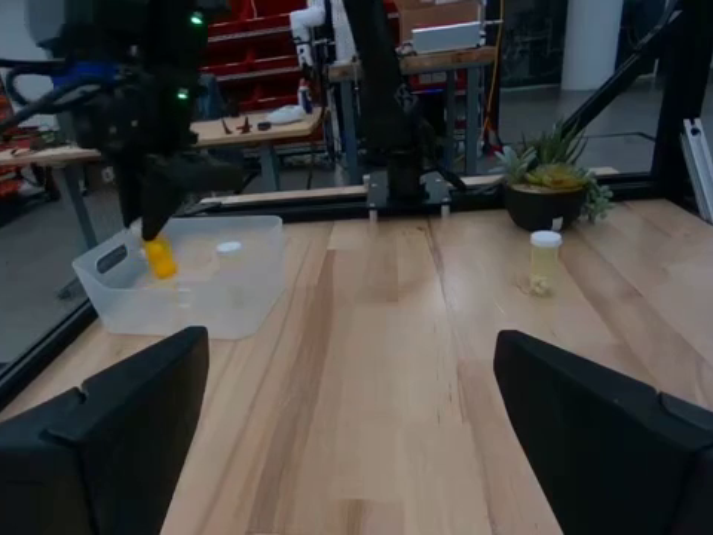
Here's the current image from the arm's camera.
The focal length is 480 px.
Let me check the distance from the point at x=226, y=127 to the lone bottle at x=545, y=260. 2.13 m
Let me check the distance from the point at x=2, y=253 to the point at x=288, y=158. 2.26 m
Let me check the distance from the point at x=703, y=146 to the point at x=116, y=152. 0.71 m
